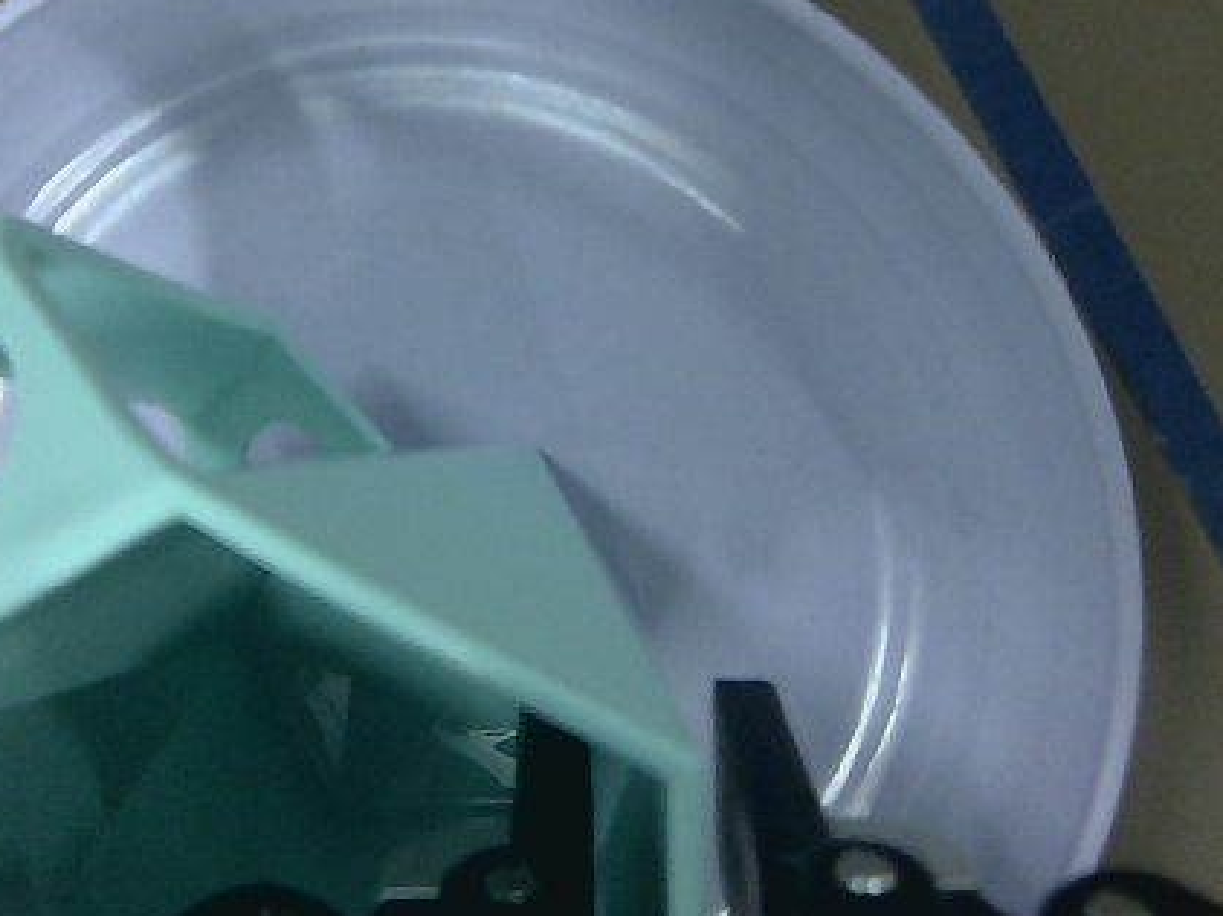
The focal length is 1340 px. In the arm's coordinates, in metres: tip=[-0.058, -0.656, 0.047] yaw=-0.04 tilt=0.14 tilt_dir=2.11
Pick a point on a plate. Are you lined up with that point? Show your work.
Plate: at (566, 184)
Spot straight below the gripper: (648, 765)
Offset right in the picture ≈ -0.011 m
Offset up in the picture ≈ 0.073 m
Picture right, in the arm's axes = (cos(yaw), sin(yaw)) = (cos(-0.04), sin(-0.04)) = (0.999, -0.040)
Picture up, in the arm's axes = (-sin(yaw), cos(yaw)) = (0.040, 0.999)
Move = offset right × picture right + offset up × picture up = -0.011 × (0.999, -0.040) + 0.073 × (0.040, 0.999) = (-0.008, 0.073) m
Goal = tip + move = (-0.058, -0.656) + (-0.008, 0.073) = (-0.066, -0.583) m
Distance to move = √((-0.008)² + 0.073²) = 0.073 m
Lined up (within 0.02 m)? 0.073 ≥ 0.02, so no
